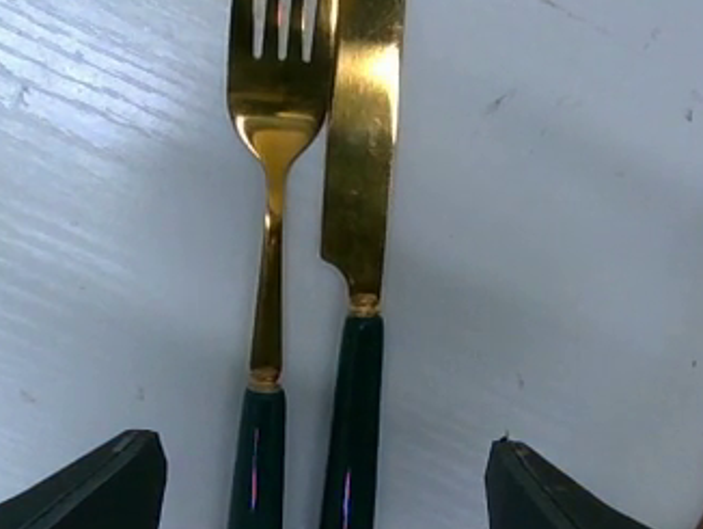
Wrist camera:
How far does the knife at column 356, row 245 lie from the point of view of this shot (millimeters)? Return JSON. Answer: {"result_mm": 205}
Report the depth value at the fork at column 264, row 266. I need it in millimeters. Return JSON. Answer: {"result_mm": 202}
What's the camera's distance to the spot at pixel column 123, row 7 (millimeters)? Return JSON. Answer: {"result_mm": 191}
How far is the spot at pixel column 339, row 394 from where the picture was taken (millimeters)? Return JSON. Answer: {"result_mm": 207}
